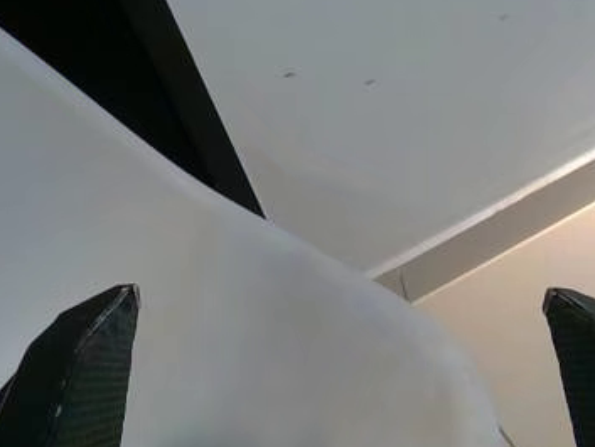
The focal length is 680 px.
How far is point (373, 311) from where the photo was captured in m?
0.443

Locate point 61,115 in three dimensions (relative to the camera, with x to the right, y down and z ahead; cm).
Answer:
(-17.8, -8.1, 50.5)

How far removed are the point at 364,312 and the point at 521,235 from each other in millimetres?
586

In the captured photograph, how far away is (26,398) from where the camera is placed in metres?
0.079

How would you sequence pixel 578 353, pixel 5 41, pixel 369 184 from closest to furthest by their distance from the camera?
pixel 578 353, pixel 5 41, pixel 369 184

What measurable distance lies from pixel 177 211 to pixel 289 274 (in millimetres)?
114

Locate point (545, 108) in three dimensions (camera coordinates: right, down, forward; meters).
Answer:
(0.308, -0.144, 0.850)

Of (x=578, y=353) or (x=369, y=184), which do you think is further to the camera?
(x=369, y=184)

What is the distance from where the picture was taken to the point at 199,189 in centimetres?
54.5

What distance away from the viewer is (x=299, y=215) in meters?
0.796

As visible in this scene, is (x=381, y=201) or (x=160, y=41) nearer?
(x=160, y=41)

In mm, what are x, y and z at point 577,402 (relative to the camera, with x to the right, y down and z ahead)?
(42, 27, 103)

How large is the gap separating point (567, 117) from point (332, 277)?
54.8 centimetres

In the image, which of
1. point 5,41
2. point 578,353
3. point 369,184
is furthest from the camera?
point 369,184

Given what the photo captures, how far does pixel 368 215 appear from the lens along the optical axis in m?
0.838

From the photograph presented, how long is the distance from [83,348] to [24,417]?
0.014m

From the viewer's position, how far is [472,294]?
37.16 inches

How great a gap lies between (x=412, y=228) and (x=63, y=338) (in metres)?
0.814

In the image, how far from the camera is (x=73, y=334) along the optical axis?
91 mm

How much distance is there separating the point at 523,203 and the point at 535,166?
0.054 metres

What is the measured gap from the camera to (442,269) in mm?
943

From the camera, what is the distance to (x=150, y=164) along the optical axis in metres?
0.538

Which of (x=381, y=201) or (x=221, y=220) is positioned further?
(x=381, y=201)
